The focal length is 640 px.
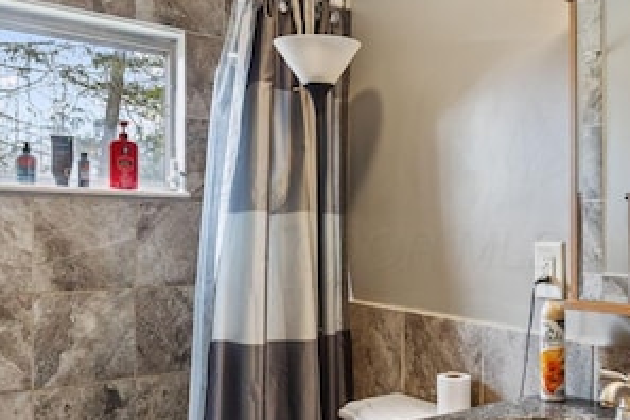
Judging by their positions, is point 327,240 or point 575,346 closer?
point 575,346

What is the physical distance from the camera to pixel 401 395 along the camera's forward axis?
181cm

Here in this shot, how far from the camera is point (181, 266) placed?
2682 millimetres

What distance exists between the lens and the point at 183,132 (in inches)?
107

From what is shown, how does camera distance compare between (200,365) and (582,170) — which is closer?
(582,170)

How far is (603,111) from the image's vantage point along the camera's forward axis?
1.25 meters

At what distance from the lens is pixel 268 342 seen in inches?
75.4

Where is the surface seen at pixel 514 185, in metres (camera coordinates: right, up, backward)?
(0.49, 0.06, -1.51)

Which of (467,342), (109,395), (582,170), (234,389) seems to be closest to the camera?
(582,170)

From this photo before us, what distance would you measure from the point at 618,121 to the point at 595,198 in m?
0.16

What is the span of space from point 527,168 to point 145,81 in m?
1.80

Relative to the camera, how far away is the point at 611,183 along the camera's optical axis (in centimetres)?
123

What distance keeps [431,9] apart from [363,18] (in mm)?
369

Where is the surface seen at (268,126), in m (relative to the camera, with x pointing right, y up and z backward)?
(-0.12, 0.25, -1.97)

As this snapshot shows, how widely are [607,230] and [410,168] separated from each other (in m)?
0.77

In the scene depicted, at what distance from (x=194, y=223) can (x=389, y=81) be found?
43.0 inches

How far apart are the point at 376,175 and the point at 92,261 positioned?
1.15 m

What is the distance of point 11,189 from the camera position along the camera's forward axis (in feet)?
7.91

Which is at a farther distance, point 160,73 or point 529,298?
point 160,73

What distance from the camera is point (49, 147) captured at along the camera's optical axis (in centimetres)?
257

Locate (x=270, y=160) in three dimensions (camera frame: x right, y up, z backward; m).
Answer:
(-0.12, 0.15, -1.97)

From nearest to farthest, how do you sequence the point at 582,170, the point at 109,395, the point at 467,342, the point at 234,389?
the point at 582,170 < the point at 467,342 < the point at 234,389 < the point at 109,395

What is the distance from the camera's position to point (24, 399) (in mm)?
2397
